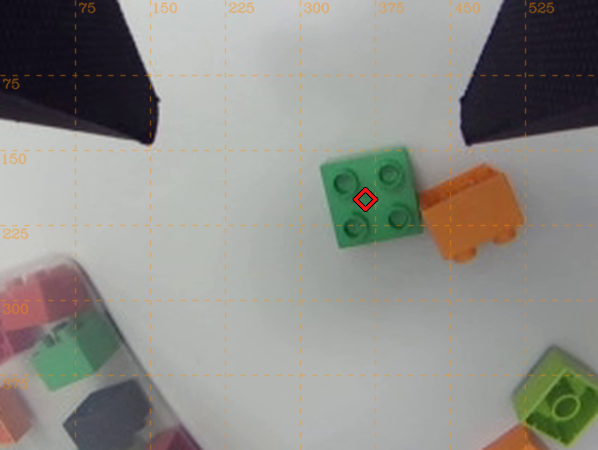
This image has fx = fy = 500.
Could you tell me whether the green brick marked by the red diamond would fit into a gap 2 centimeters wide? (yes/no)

No.

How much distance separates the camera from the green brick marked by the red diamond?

Looks like 17.5 centimeters.

